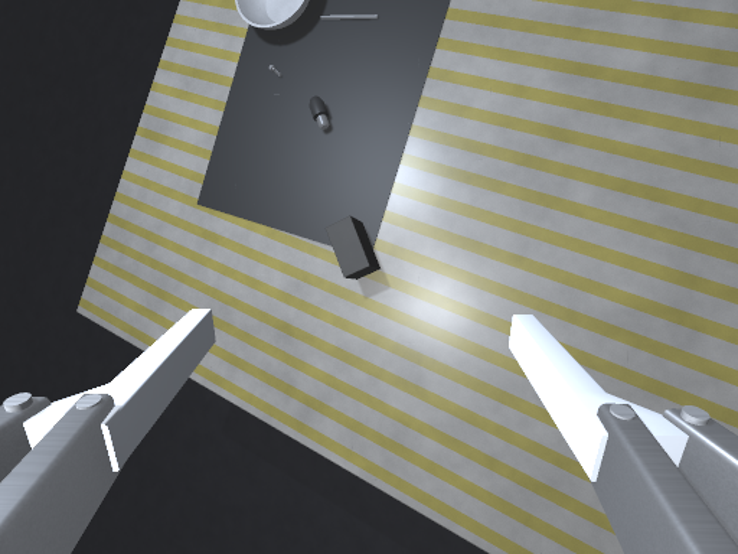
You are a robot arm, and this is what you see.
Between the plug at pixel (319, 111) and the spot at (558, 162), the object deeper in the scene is the plug at pixel (319, 111).
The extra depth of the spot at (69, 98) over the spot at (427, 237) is 53 inches.
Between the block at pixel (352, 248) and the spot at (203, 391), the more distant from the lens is the spot at (203, 391).
